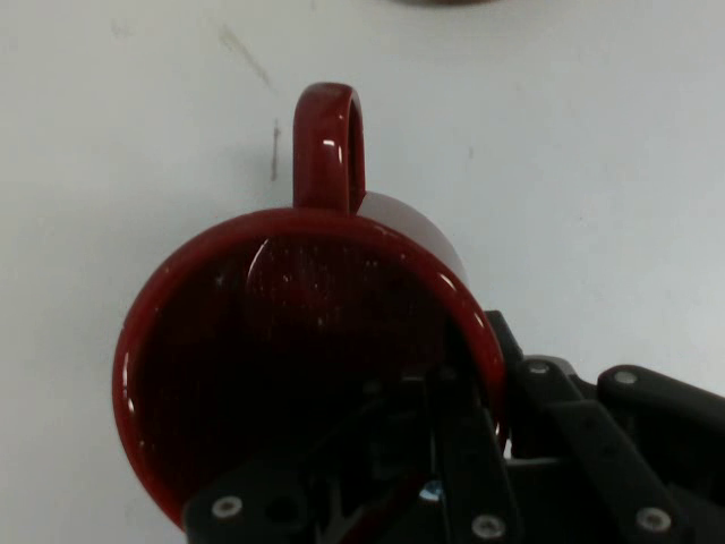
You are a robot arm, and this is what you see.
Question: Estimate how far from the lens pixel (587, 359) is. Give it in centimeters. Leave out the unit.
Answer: 31.4

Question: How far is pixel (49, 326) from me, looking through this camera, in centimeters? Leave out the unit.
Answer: 35.2

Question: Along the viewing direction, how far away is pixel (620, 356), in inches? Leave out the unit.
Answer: 12.3

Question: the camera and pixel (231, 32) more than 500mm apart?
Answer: No.

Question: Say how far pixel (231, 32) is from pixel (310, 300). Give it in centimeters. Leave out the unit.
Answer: 18.2

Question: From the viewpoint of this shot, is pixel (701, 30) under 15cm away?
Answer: No.

